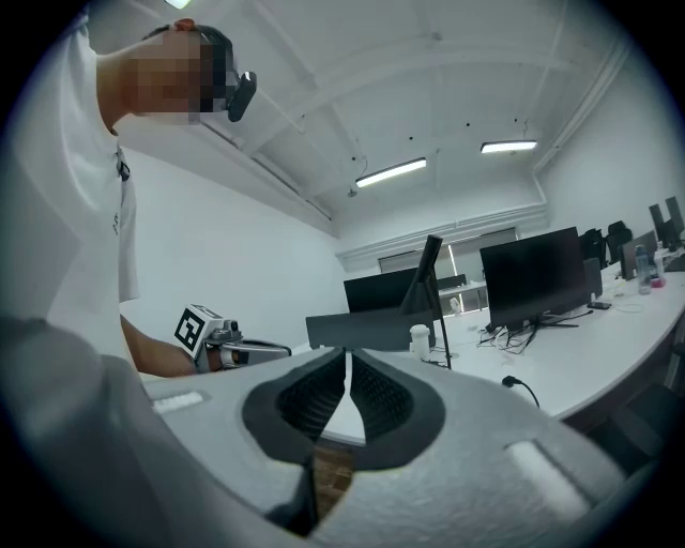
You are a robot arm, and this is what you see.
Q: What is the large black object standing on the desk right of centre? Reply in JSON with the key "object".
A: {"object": "computer monitor"}
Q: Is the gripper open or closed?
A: The gripper's fingers are closed, with their tips nearly touching.
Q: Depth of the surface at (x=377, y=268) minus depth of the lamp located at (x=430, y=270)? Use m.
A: 3.58
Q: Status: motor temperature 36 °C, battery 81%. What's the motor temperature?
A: The motor temperature is 36 °C.
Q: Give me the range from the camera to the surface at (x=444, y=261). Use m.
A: 3.53
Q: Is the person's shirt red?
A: No, the shirt is white.
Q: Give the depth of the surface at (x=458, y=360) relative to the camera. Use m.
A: 0.59
